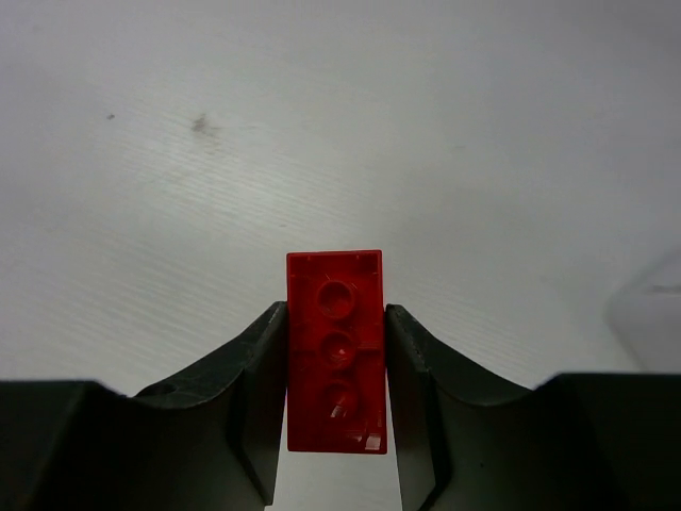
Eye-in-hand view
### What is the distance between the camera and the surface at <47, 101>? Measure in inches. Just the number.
8.6

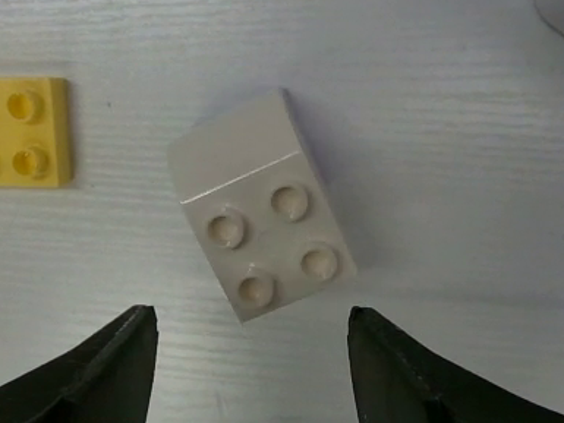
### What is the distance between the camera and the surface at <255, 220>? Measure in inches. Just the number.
5.7

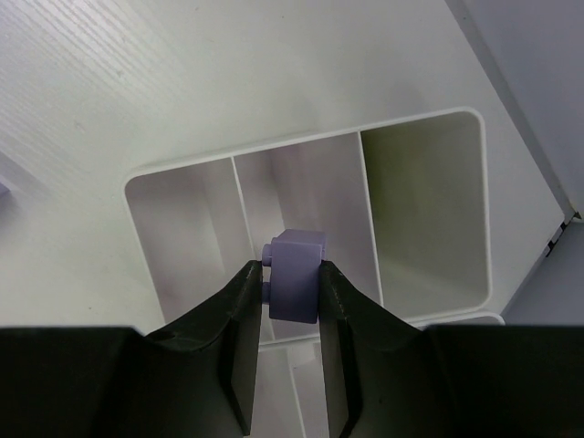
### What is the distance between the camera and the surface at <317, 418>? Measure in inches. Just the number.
12.2

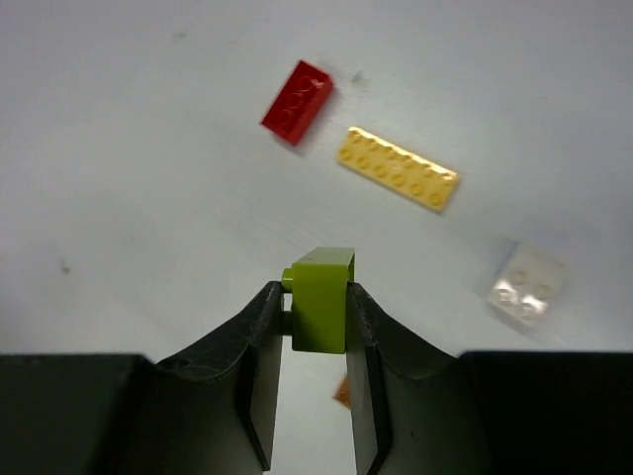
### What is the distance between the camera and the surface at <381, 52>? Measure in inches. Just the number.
12.7

